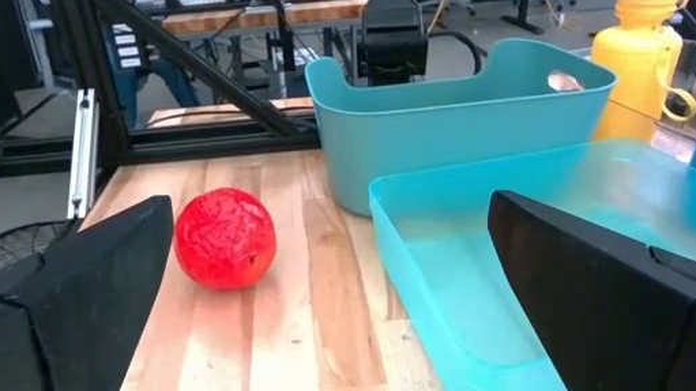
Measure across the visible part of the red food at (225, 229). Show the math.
True span: about 7.5 cm
Endpoints: (225, 188), (225, 288)
Span in pixels = 288 - 188 = 100 px
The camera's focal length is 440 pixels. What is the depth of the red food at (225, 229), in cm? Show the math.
Distance = focal length * true span / span in pixels = 440 * 7.5 / 100 = 33.0 cm
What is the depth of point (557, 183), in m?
0.407
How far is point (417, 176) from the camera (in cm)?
37.0
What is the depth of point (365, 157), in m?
0.381
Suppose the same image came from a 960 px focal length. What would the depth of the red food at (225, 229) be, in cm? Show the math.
Distance = focal length * true span / span in pixels = 960 * 7.5 / 100 = 72.0 cm
